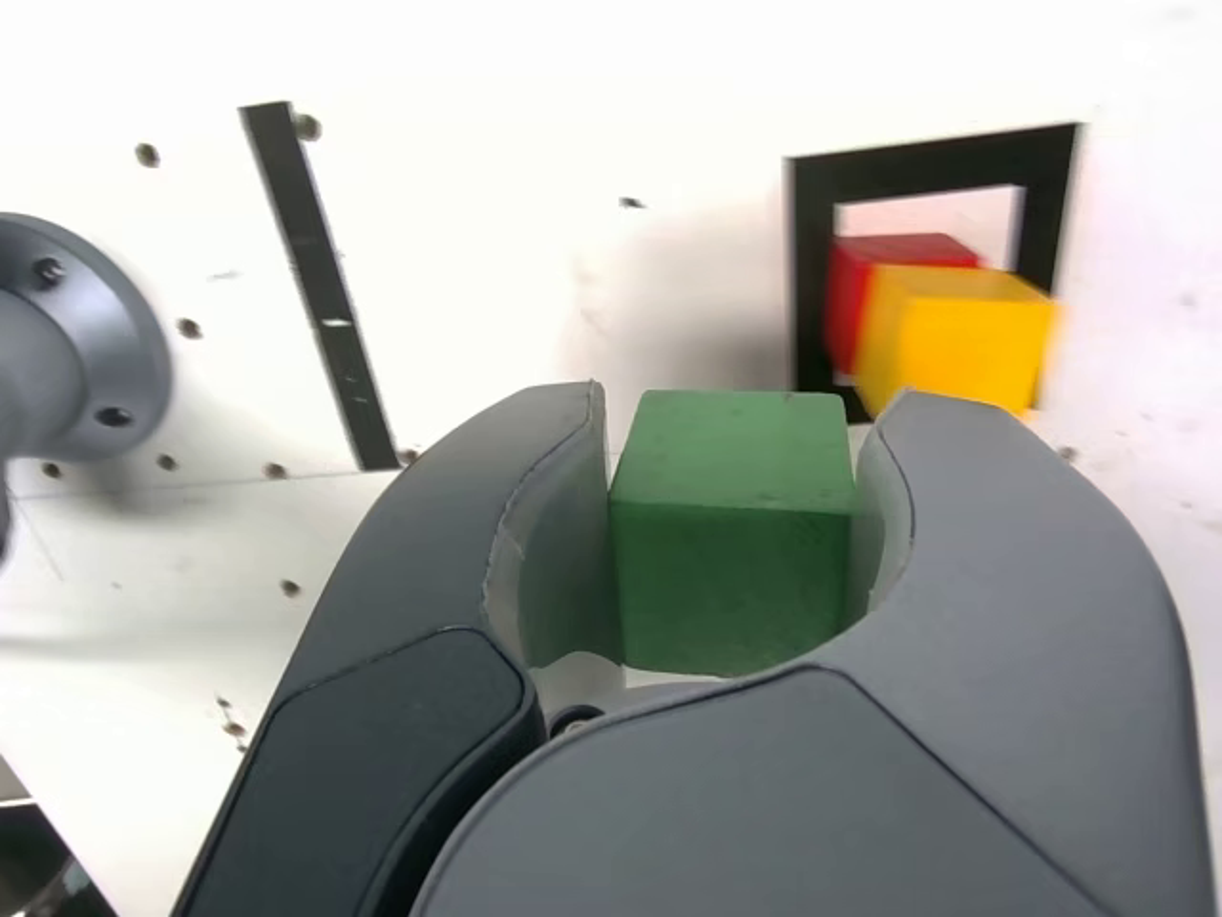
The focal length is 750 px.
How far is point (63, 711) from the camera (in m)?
0.425
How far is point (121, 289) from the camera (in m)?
0.292
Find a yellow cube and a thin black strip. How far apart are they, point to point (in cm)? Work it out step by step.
Yellow cube: at (961, 333), depth ≈ 20.3 cm
Thin black strip: at (270, 123), depth ≈ 26.6 cm
Difference in the image plane ≈ 23.4 cm
Depth difference = 26.6 − 20.3 = 6.3 cm
Distance = √(difference in the image plane² + depth difference²) = √(23.4² + 6.3²) = 24.2 cm
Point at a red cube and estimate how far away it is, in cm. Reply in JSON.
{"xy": [854, 253], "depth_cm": 25.3}
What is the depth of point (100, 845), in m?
0.487
